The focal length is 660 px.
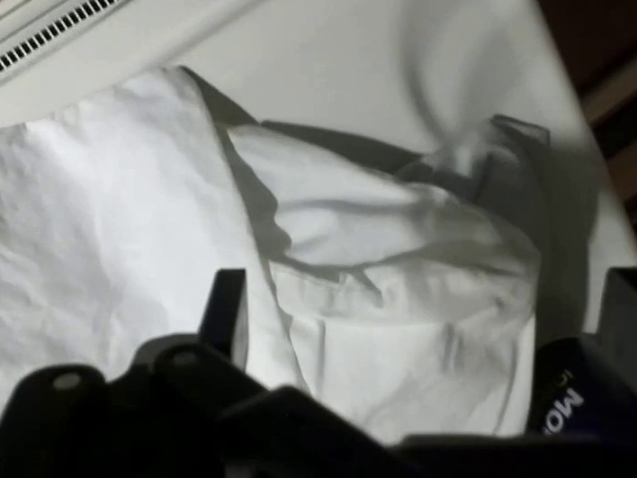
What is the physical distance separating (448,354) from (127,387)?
257 millimetres

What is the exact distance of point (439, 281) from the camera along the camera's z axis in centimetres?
33.6

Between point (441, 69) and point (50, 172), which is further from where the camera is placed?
point (441, 69)

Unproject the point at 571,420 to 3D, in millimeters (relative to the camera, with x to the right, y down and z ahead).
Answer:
(134, 96, 358)

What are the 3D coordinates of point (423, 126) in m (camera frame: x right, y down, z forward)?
(0.056, -0.061, 0.354)

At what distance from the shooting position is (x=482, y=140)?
356mm

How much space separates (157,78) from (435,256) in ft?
0.541

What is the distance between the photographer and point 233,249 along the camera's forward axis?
32.9 cm

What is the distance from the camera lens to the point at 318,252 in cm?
34.0

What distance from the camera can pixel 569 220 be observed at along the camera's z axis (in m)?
0.385

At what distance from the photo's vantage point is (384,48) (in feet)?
1.113

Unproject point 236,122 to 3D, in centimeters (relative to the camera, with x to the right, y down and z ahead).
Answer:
(-4.2, -5.9, 33.4)

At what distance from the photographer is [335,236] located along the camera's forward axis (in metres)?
0.339

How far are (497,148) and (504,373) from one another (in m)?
0.122

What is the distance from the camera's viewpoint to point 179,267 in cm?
33.0

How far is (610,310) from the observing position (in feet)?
0.523

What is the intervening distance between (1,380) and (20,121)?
13.5 centimetres

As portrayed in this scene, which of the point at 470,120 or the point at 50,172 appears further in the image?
the point at 470,120

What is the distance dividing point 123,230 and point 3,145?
0.070 meters

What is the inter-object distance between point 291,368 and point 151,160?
0.124 m
